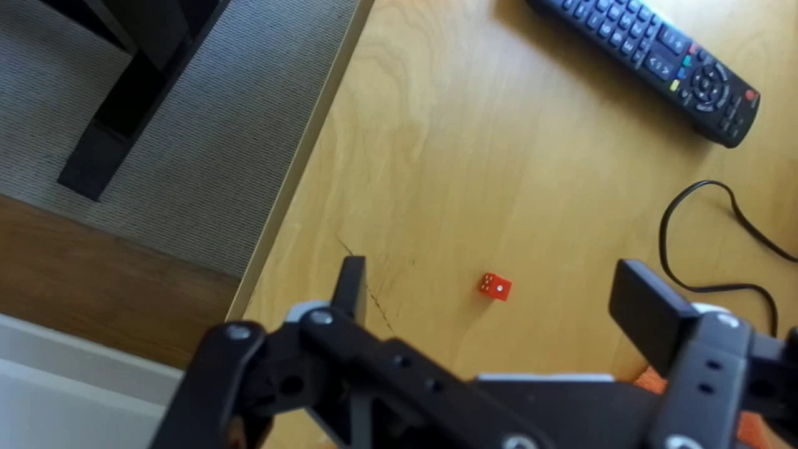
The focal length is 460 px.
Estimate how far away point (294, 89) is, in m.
1.06
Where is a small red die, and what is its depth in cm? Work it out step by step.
Pixel: (496, 287)
Edge pixels: (480, 281), (509, 292)
Span in the image = √((509 − 480)² + (292 − 281)²) = 31 px
Physical span ≈ 2.2 cm
Depth = focal length × physical span / span in the image = 460 × 2.2 / 31 = 32.6 cm
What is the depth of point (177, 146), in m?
1.00
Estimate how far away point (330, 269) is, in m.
0.30
